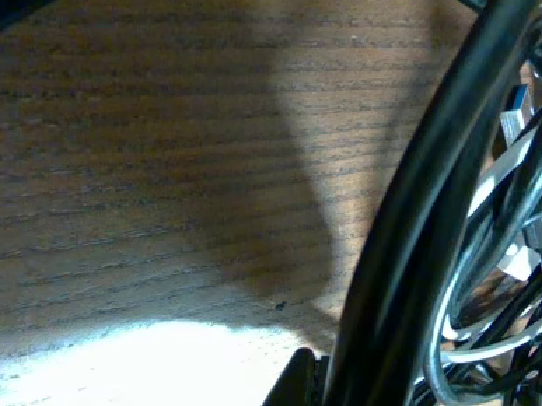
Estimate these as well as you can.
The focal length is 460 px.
Estimate the distance from the camera to the surface at (241, 104). Answer in a sentence.
The picture puts the surface at (241, 104) at a depth of 75mm.
Guess how far the surface at (489, 38) is from the lens. Answer in a sentence.
The surface at (489, 38) has a depth from the camera of 57mm.
Give me the range from the camera to the surface at (39, 343). Tell me briefly.
The surface at (39, 343) appears at a camera distance of 81mm.
Next, the distance between the surface at (241, 104) and the surface at (350, 230). Answer in a sentence.
The straight-line distance between the surface at (241, 104) and the surface at (350, 230) is 38mm.
